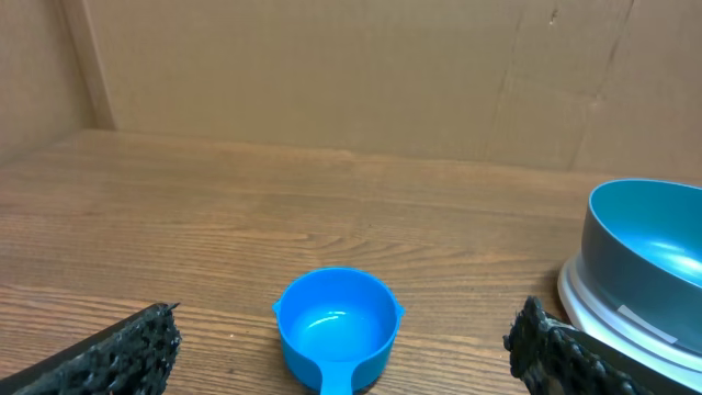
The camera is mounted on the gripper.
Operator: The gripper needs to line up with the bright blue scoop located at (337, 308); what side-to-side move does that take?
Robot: It's 12 mm to the left.
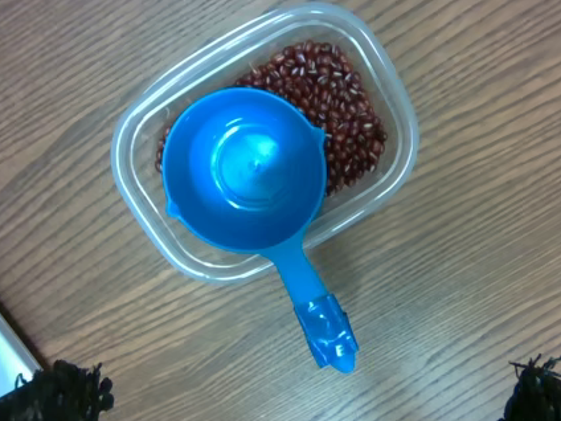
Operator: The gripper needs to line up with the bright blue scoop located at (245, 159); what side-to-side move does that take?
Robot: It's 40 mm to the left.
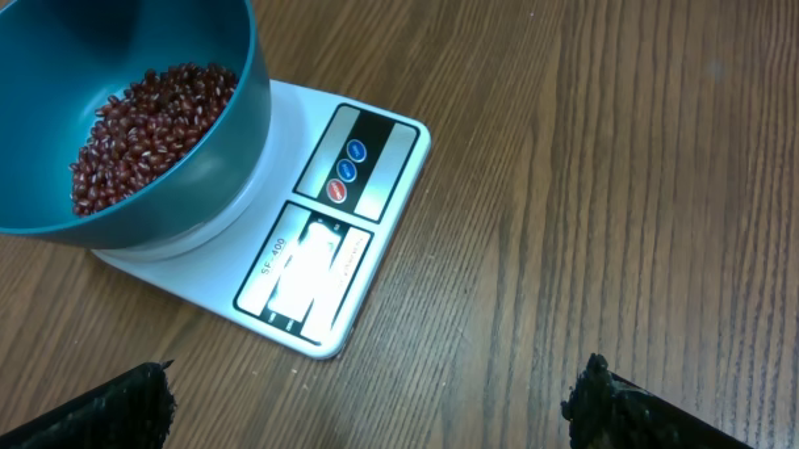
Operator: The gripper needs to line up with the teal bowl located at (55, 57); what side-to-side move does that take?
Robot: It's 192 mm to the left.
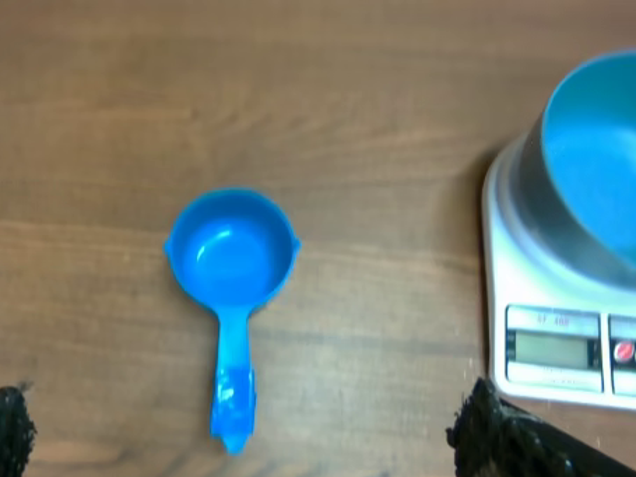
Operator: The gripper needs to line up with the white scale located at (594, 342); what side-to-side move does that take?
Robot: It's 243 mm to the right.
